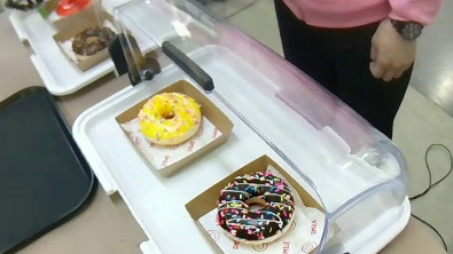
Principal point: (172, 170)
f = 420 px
**Question:** so where's the donut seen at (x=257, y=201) relative to the camera? x, y, z please, in cm, axes x right, y up, z backward.
**Answer:** 10.0, -3.7, -48.3

